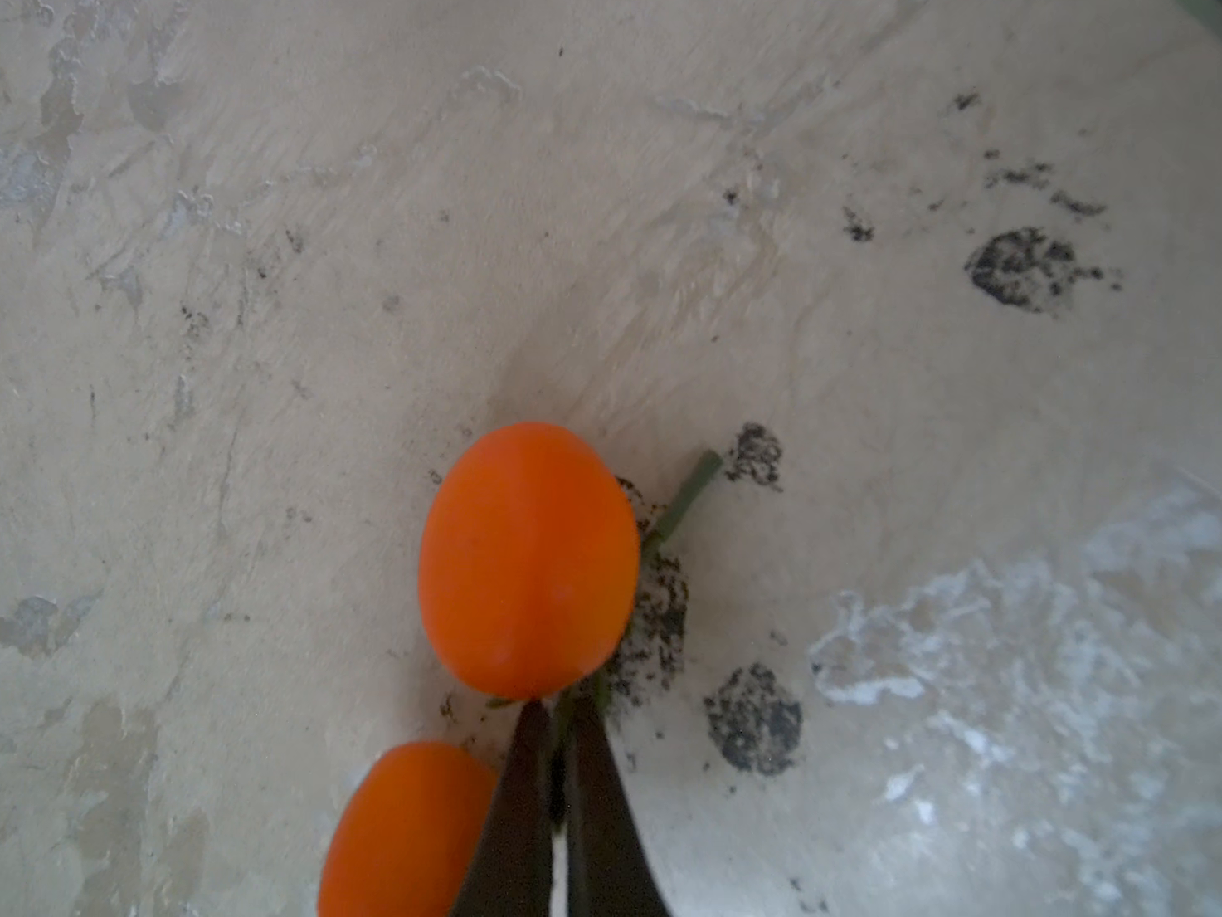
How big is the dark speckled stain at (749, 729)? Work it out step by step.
True span ≈ 1.8 cm
Opposite edges: (722, 754), (791, 693)
Span in the image = sqrt((791 - 722)^2 + (754 - 693)^2) = 92 px
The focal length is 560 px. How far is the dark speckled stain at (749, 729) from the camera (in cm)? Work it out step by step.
Distance = focal length * true span / span in the image = 560 * 1.8 / 92 = 11.0 cm
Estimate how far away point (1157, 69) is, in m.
0.104
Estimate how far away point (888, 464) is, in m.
0.109
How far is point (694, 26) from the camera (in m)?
0.125
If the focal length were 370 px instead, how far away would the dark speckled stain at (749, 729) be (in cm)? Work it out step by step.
Distance = focal length * true span / span in the image = 370 * 1.8 / 92 = 7.2 cm
